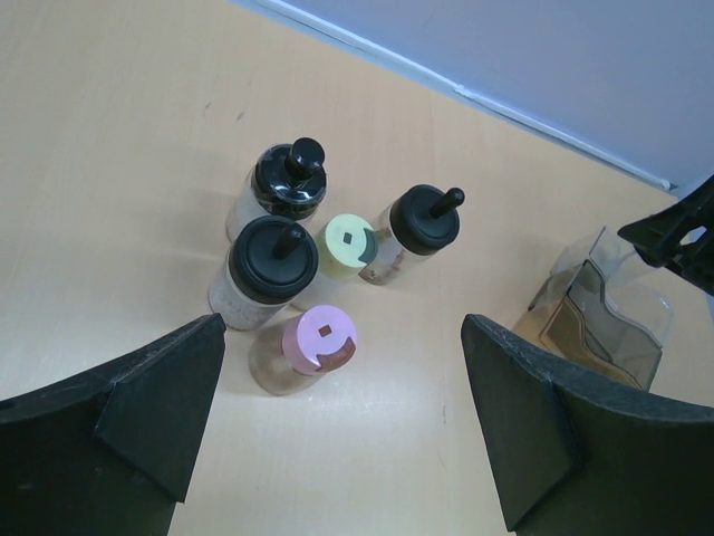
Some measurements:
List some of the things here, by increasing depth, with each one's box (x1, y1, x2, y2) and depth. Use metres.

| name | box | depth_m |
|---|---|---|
| clear jar with black lid | [209, 217, 318, 331] | 0.304 |
| clear plastic container | [249, 306, 357, 395] | 0.317 |
| clear jar with black lid | [226, 137, 327, 242] | 0.325 |
| jar with light green lid | [292, 213, 377, 310] | 0.342 |
| clear plastic container | [359, 185, 465, 285] | 0.381 |
| clear plastic container | [513, 229, 674, 391] | 0.525 |

